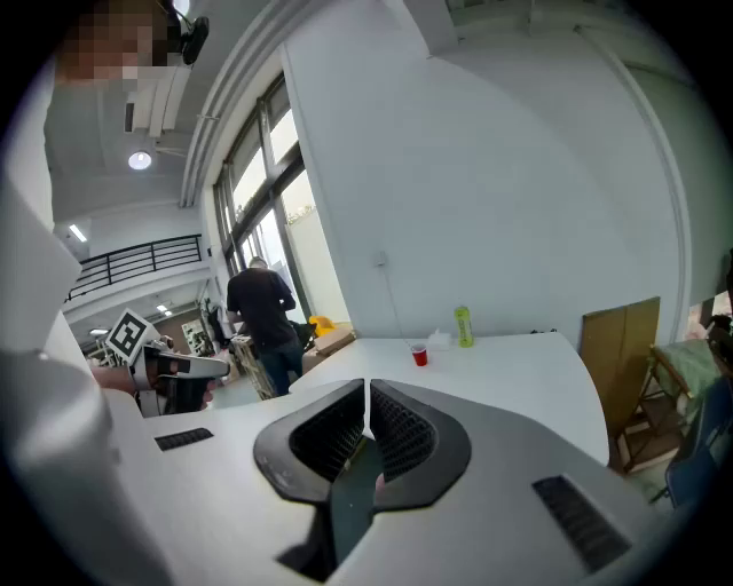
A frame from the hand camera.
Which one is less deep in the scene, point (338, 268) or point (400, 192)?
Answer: Point (400, 192).
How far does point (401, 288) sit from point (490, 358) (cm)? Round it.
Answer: Approximately 61 centimetres.
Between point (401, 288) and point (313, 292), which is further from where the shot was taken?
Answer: Point (313, 292).
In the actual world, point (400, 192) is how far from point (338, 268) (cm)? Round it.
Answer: Approximately 64 centimetres.
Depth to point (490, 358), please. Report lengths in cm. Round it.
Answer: Approximately 56 centimetres.
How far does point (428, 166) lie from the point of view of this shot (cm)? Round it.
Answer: Approximately 76 centimetres.
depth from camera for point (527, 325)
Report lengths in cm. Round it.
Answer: Approximately 70 centimetres.
